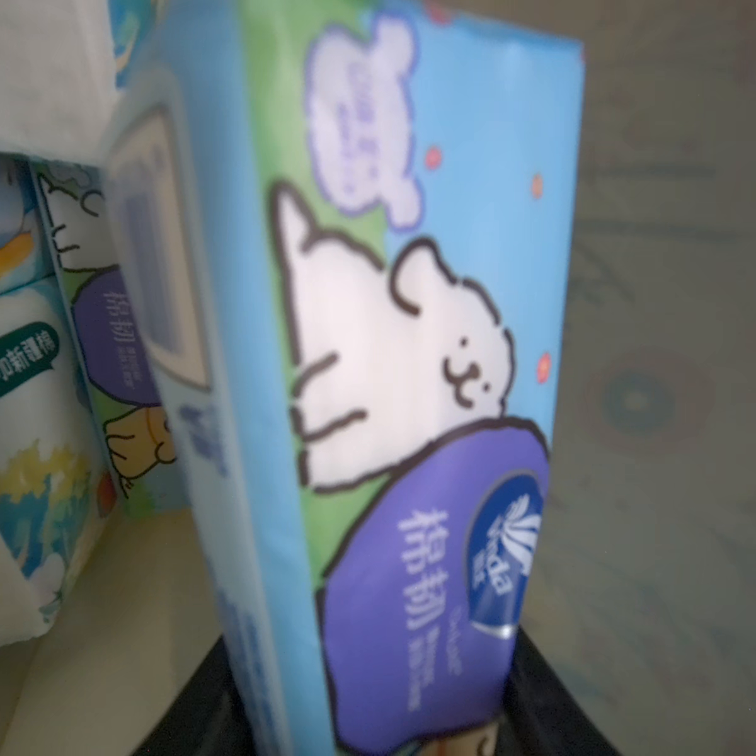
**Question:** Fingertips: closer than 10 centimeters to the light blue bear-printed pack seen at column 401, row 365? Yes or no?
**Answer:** Yes

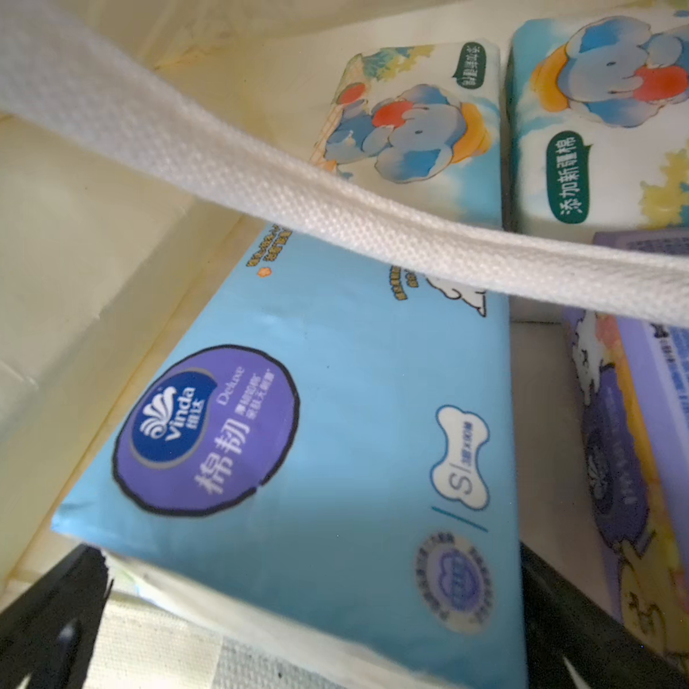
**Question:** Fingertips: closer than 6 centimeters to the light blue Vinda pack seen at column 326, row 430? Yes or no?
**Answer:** Yes

